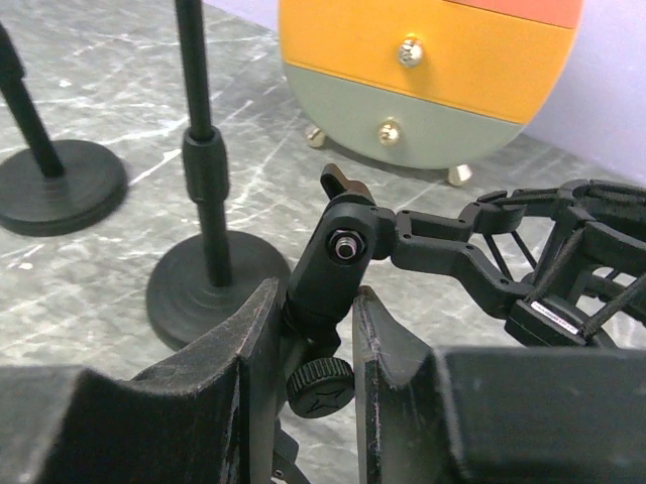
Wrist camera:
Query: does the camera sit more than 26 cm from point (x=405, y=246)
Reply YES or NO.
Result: NO.
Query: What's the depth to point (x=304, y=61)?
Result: 38.0 cm.
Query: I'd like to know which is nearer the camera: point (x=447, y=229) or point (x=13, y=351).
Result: Point (x=447, y=229).
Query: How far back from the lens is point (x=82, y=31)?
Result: 57.9 cm.
